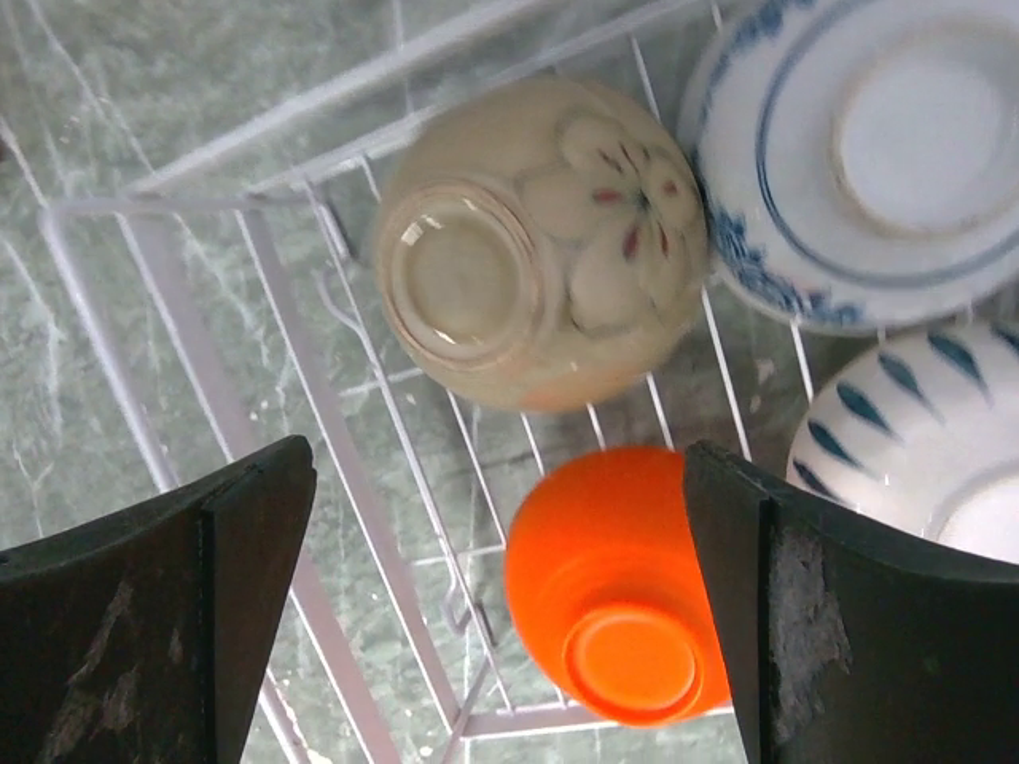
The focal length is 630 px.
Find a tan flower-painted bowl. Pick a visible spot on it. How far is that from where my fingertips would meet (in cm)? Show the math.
Where the fingertips would meet: pixel (508, 448), depth ≈ 14.9 cm
Tan flower-painted bowl: pixel (543, 237), depth ≈ 15.9 cm
Ahead = object depth - fingertip depth = 15.9 - 14.9 = 1.0 cm
Right of the fingertips ≈ 0.9 cm
Down from the fingertips ≈ -5.2 cm
Distance = sqrt(ahead^2 + right^2 + down^2) = sqrt(1.0^2 + 0.9^2 + (-5.2)^2) = 5.4 cm
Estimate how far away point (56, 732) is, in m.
0.068
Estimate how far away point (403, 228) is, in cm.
17.3
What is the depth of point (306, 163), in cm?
28.9
